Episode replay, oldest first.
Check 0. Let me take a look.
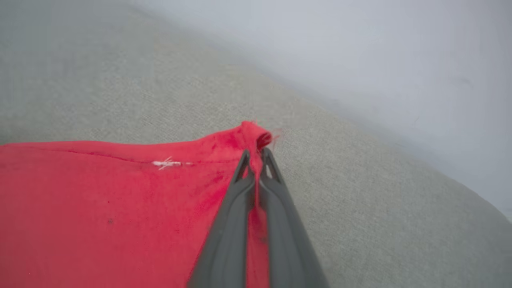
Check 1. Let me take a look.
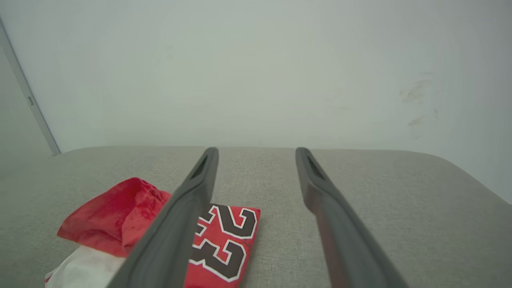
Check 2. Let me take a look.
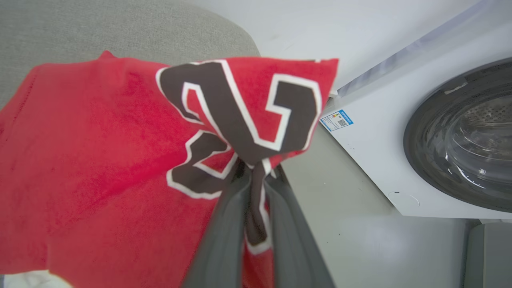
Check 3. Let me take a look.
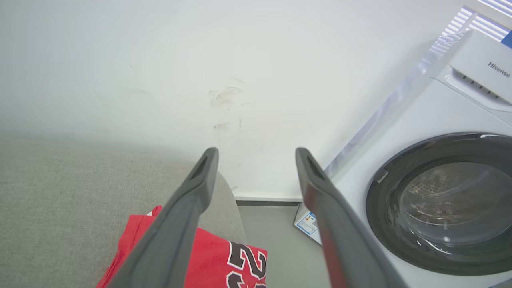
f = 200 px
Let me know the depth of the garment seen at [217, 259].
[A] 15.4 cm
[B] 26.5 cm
[B] 26.5 cm
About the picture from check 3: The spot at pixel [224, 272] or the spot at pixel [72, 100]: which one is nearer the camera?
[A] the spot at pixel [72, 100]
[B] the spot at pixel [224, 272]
[B] the spot at pixel [224, 272]
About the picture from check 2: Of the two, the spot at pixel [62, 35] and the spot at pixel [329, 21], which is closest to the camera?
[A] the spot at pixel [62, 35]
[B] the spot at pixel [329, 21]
[A] the spot at pixel [62, 35]
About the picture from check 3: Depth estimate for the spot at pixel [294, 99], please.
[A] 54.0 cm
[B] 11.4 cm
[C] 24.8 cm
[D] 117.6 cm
[A] 54.0 cm
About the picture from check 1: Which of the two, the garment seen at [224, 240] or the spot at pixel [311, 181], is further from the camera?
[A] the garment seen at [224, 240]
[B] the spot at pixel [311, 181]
[A] the garment seen at [224, 240]
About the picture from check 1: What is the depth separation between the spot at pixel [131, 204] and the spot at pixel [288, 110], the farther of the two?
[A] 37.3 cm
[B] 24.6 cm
[A] 37.3 cm
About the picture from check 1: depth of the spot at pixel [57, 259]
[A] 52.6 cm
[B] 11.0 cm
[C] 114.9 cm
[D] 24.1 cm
[D] 24.1 cm
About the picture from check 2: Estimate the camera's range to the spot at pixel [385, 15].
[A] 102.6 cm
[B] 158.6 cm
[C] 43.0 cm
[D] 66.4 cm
[C] 43.0 cm
